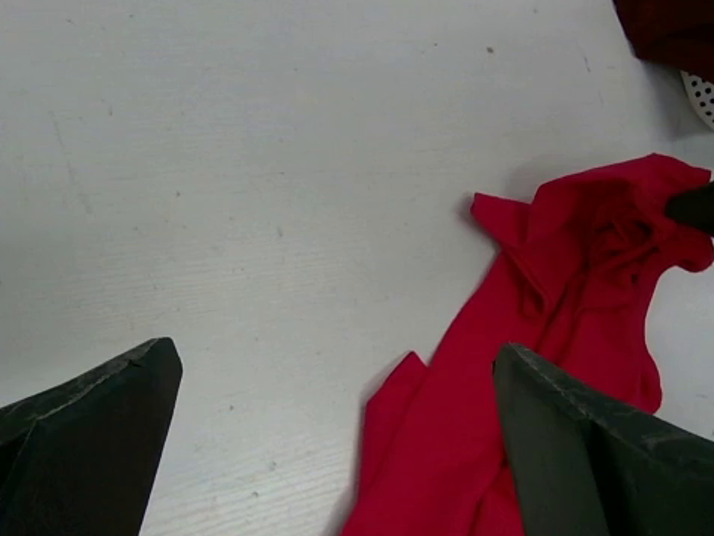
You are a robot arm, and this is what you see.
- What's the camera depth reading for the surface at (627, 241)?
1: 67.6 cm 2: 99.7 cm 3: 45.8 cm 4: 31.0 cm
- 3
- The surface at (65, 363) is less than 19 cm from camera, true?
1: No 2: Yes
- 1
- Where along the depth axis is the surface at (666, 415), counting from the camera?
1: 52.2 cm 2: 112.0 cm
- 1
- Tell me if the surface at (280, 307) is farther away than the surface at (449, 96).
1: No 2: Yes
- 1
- what depth is the surface at (124, 478) at
1: 23.0 cm 2: 11.7 cm
- 2
- distance from camera to the surface at (60, 493)?
1: 9.3 cm 2: 4.7 cm 3: 18.4 cm 4: 36.4 cm
- 1
- distance the surface at (65, 363) and the surface at (627, 241)
1: 21.4 cm 2: 40.5 cm
- 2
